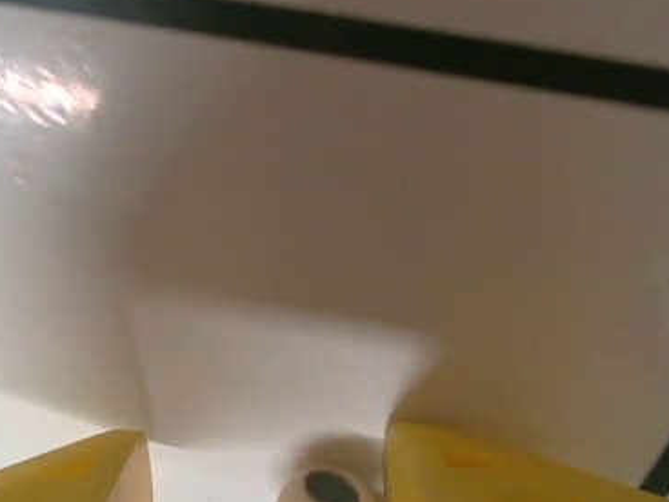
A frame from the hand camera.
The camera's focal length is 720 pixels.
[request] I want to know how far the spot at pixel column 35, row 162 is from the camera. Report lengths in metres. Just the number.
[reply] 0.073
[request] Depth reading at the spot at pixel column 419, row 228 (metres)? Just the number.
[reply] 0.075
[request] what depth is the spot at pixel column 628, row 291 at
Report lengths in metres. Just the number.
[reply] 0.078
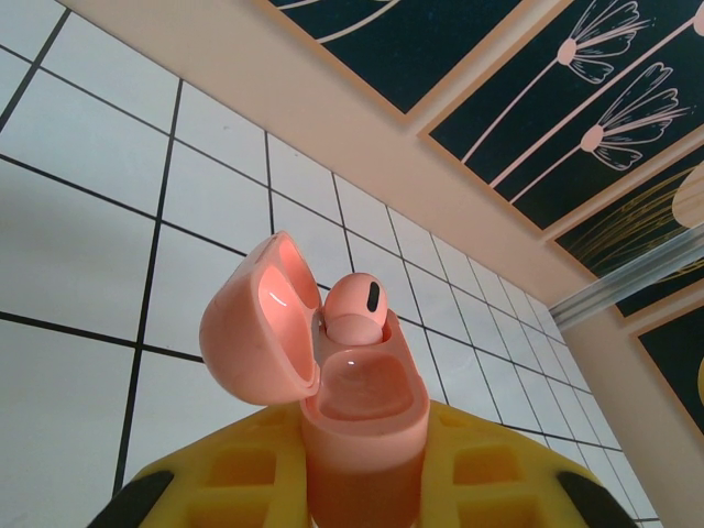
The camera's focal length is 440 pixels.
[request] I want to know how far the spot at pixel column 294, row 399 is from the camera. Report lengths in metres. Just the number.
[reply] 0.069
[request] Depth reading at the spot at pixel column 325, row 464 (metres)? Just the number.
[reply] 0.066
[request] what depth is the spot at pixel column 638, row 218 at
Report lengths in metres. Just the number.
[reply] 0.733
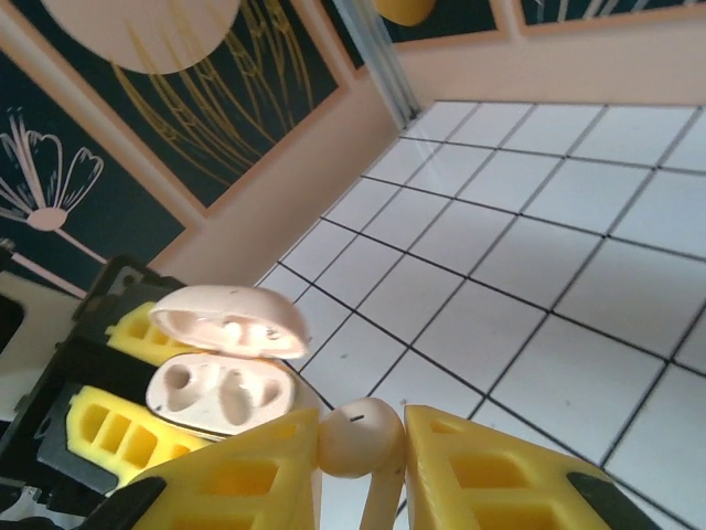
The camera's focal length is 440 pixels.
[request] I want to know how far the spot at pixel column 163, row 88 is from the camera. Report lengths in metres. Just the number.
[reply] 0.597
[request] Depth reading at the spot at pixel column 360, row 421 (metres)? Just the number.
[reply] 0.085
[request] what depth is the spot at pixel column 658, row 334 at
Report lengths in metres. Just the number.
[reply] 0.346
